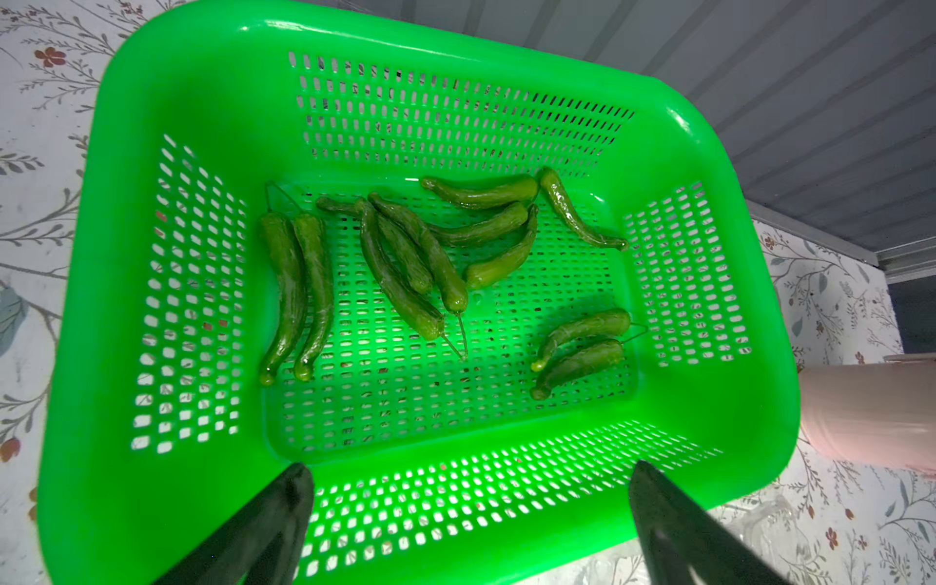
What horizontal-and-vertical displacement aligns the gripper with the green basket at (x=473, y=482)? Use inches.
0in right, 3in down
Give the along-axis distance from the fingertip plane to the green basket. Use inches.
2in
